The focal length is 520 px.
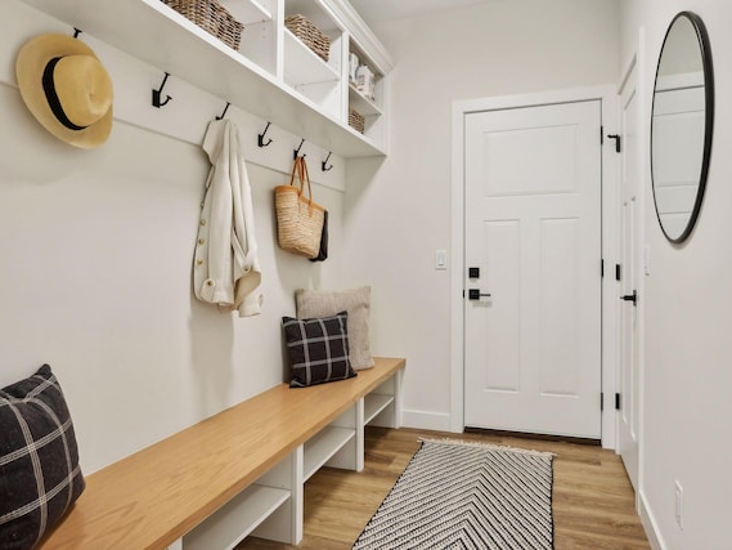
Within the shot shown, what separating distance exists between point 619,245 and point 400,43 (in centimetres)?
186

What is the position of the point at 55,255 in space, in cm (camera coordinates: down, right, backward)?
(-6, -88, -147)

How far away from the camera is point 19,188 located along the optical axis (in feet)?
4.51

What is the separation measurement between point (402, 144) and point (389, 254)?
28.3 inches

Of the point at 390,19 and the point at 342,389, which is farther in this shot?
the point at 390,19

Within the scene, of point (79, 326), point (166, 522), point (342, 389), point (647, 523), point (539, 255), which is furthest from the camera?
point (539, 255)

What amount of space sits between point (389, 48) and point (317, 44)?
105 centimetres

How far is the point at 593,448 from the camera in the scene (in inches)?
117

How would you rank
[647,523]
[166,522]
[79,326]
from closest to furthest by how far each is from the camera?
[166,522], [79,326], [647,523]

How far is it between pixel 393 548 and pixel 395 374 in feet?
4.76

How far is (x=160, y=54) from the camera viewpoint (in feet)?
5.62

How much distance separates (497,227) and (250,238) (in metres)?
1.71

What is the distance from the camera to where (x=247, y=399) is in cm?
241

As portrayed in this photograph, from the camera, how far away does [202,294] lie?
2011 millimetres

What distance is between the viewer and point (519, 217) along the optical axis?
3146 millimetres

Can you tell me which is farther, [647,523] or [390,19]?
[390,19]

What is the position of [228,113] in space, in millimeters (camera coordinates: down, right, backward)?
(-693, -593, -2228)

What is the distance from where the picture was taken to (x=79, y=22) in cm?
150

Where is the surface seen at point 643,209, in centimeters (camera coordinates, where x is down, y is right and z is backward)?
(-27, 116, -217)

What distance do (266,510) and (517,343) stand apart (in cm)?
189

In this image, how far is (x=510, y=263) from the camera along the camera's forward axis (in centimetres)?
317

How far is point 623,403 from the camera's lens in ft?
9.14
